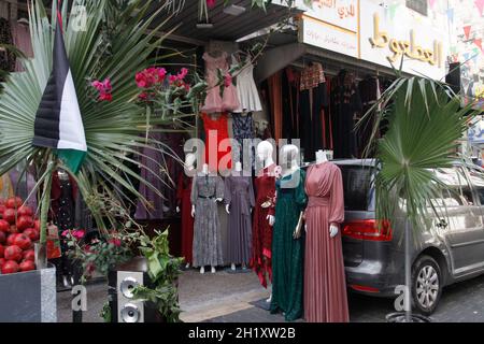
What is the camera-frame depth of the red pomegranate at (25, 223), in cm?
255.1
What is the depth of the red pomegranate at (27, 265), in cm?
236.5
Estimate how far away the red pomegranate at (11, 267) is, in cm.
230.7
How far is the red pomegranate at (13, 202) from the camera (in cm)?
259.8
